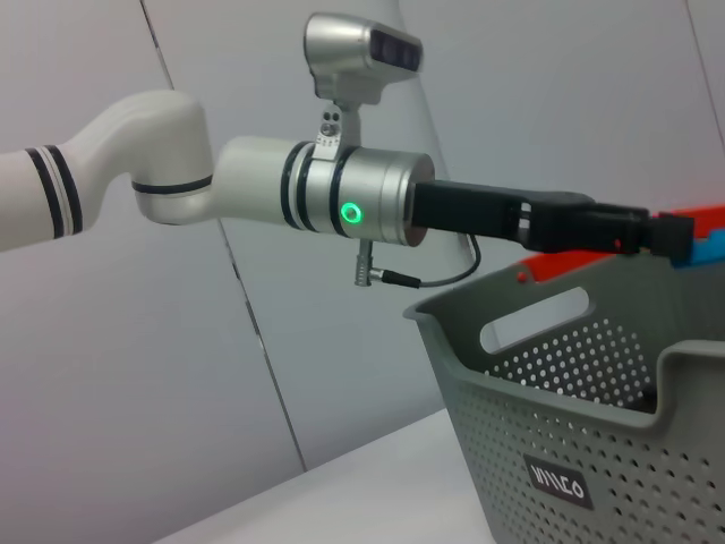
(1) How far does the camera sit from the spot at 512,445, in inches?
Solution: 16.7 inches, roughly.
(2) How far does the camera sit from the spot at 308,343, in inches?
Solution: 35.2 inches, roughly.
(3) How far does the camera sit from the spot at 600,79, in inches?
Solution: 24.8 inches, roughly.
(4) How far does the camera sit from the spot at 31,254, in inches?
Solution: 32.3 inches, roughly.
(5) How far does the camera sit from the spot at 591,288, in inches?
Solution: 23.5 inches, roughly.
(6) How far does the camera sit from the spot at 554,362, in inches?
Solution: 23.0 inches, roughly.
